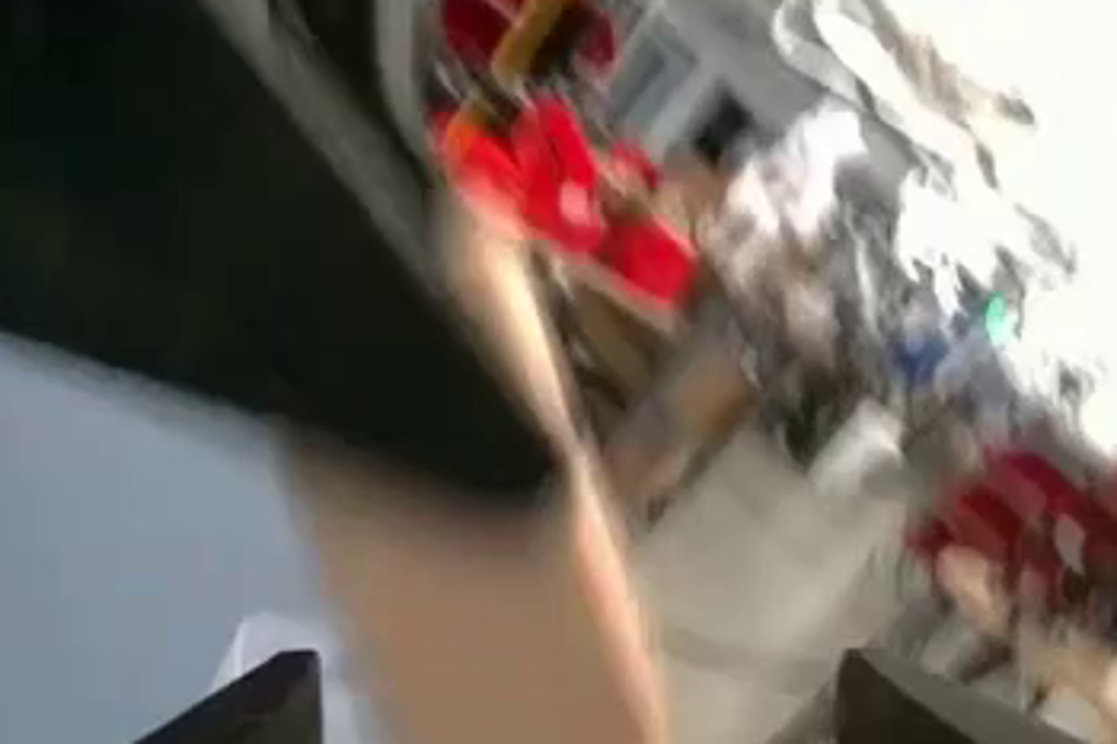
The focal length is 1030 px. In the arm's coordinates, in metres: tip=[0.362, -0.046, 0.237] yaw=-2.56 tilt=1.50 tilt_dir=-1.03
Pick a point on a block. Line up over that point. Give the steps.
Block: at (505, 652)
Spot straight below the gripper: (578, 686)
Gap right in the picture ≈ -0.009 m
Gap up in the picture ≈ -0.001 m
Picture right, in the arm's axes = (cos(yaw), sin(yaw)) = (cos(-2.56), sin(-2.56)) = (-0.836, -0.549)
Picture up, in the arm's axes = (-sin(yaw), cos(yaw)) = (0.549, -0.836)
Move = gap right × picture right + gap up × picture up = -0.009 × (-0.836, -0.549) + (-0.001) × (0.549, -0.836) = (0.007, 0.006) m
Goal = tip + move = (0.362, -0.046) + (0.007, 0.006) = (0.369, -0.040) m
Length of the move = √(0.007² + 0.006²) = 0.009 m
Lined up already (within 0.02 m)? 0.009 < 0.02, so yes
